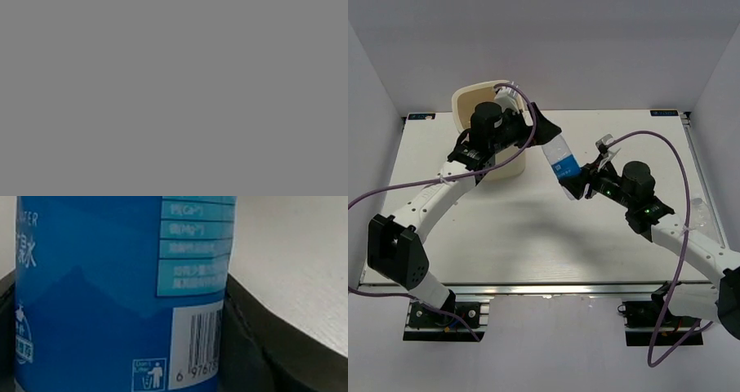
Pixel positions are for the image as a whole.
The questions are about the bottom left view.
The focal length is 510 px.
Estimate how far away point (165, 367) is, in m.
0.104
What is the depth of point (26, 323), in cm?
11.2
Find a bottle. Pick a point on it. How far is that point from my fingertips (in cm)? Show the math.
Where the fingertips would meet: at (122, 278), depth ≈ 14.9 cm
Bottle: at (125, 229), depth ≈ 10.0 cm
Ahead = object depth − fingertip depth = 10.0 − 14.9 = -4.9 cm
Right of the fingertips ≈ 0.3 cm
Down from the fingertips ≈ -1.5 cm
Straight-line distance = √(ahead² + right² + down²) = √((-4.9)² + 0.3² + (-1.5)²) = 5.1 cm
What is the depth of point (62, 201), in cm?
10.1
